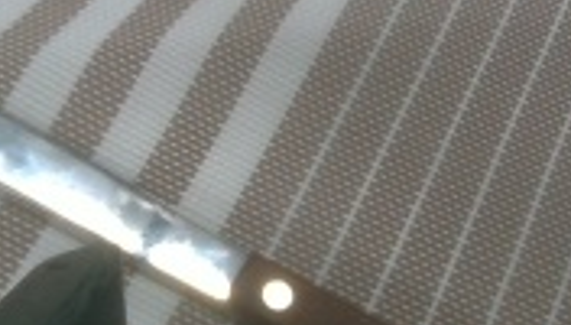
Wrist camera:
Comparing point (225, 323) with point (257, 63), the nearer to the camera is point (225, 323).
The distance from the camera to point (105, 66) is seventeen centimetres.
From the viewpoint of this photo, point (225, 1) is nineteen centimetres away.
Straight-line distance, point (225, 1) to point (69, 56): four centimetres.
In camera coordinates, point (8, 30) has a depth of eighteen centimetres.
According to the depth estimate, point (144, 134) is seventeen centimetres from the camera.
